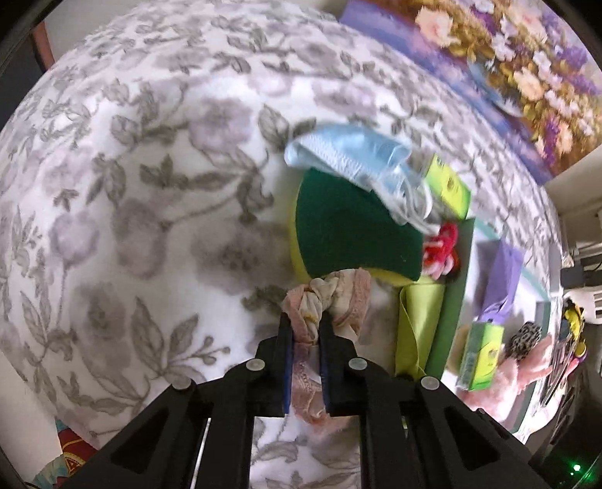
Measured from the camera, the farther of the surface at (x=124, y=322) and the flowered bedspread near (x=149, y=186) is the flowered bedspread near (x=149, y=186).
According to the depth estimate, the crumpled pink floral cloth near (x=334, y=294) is 12.6 centimeters from the camera.
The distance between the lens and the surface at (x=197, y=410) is 5.8 centimeters.
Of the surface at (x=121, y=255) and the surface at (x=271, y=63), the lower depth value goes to the surface at (x=121, y=255).
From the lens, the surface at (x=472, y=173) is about 25.4 centimeters away.
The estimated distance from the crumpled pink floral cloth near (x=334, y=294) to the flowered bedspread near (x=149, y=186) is 15.9 centimeters.
